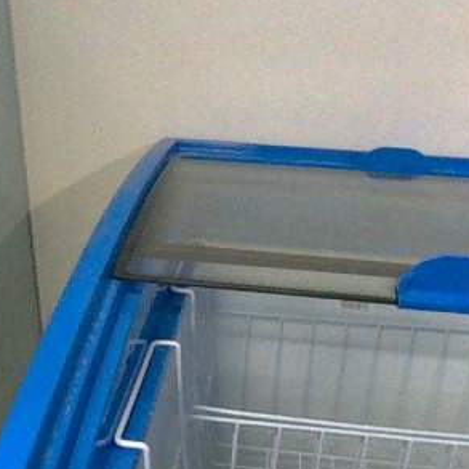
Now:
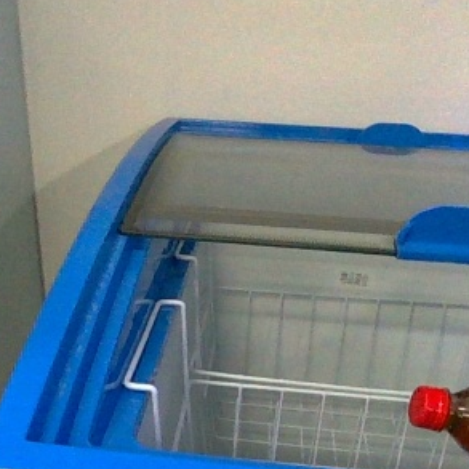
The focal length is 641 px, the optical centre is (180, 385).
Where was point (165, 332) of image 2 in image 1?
[159, 377]
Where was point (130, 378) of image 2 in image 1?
[122, 432]
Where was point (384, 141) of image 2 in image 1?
[387, 167]
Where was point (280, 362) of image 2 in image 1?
[279, 384]
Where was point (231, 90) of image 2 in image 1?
[231, 109]
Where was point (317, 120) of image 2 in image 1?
[319, 141]
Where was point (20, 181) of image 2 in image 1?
[14, 200]
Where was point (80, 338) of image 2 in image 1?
[70, 395]
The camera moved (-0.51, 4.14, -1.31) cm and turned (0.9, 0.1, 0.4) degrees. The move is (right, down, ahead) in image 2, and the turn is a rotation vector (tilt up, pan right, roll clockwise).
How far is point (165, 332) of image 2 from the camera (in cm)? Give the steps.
Match in image 1: (159, 377)
Lens distortion: small
With the camera's turn undone = (159, 377) rotated by (-0.9, -0.1, -0.4) degrees = (158, 387)
Shift in y = 387 - 332 = 55 px
Pixels from centre = 387 - 385 = 2 px
Depth = (focal length * move down - pixels from centre * move ahead) / shift = (641 * 4.14 - 2 * (-1.31)) / 55 = (2653.74 - (-2.62)) / 55 = 2656.36 / 55 = 48.3 cm
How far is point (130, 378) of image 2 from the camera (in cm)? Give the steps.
Match in image 1: (122, 432)
Lens distortion: small
With the camera's turn undone = (122, 432) rotated by (-0.9, -0.1, -0.4) degrees = (121, 443)
Shift in y = 443 - 378 = 65 px
Pixels from centre = 443 - 385 = 58 px
Depth = (focal length * move down - pixels from centre * move ahead) / shift = (641 * 4.14 - 58 * (-1.31)) / 65 = (2653.74 - (-75.98)) / 65 = 2729.72 / 65 = 42.0 cm
